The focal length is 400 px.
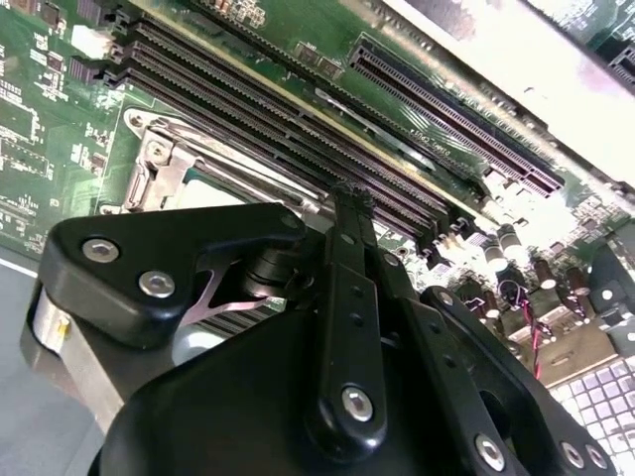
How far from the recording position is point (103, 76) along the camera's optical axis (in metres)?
0.13

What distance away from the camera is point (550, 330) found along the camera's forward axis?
0.600 feet

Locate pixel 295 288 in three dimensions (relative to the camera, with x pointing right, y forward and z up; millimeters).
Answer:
(-6, 110, -15)

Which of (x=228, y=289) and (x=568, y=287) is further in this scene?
(x=568, y=287)

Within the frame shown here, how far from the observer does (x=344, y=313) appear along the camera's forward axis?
0.08m

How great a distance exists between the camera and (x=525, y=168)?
0.14 metres

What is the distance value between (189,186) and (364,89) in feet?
0.26

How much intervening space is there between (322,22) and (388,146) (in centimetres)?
4.8

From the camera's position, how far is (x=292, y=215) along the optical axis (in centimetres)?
11.6

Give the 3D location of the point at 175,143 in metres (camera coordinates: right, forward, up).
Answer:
(-0.055, 0.153, 0.036)

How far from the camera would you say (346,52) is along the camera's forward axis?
129mm

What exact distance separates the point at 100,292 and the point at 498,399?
0.09 meters

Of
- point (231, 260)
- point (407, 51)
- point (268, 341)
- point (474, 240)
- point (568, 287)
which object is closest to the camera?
point (268, 341)

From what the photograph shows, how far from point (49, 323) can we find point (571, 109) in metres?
0.10

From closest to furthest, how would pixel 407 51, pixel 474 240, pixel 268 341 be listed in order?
pixel 268 341
pixel 407 51
pixel 474 240

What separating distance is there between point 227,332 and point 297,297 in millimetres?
140

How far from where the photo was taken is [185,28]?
0.12 meters

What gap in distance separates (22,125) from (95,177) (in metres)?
0.03

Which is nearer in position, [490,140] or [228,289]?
[228,289]

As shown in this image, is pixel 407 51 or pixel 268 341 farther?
pixel 407 51

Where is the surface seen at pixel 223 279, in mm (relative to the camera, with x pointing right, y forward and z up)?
(-25, 107, -12)

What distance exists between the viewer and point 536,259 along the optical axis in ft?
0.58

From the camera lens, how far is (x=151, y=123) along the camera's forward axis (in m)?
0.15
